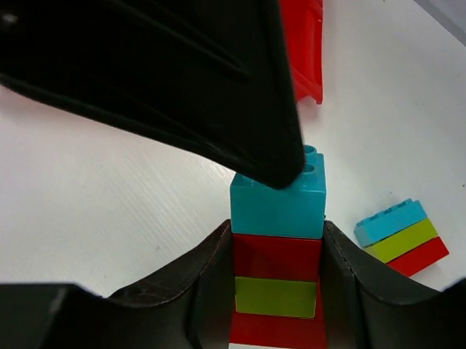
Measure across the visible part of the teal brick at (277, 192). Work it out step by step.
True span ~ 3.1 cm
Edges: (230, 192), (326, 192)
Apparent span = 326 - 230 = 96 px
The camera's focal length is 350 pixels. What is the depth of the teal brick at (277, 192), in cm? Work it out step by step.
Distance from the camera = focal length * true span / apparent span = 350 * 3.1 / 96 = 11.3 cm
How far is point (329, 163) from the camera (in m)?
0.374
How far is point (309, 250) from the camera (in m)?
0.121
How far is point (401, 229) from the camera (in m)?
0.326
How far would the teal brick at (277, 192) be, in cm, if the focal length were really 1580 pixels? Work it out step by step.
Distance from the camera = focal length * true span / apparent span = 1580 * 3.1 / 96 = 51.0 cm
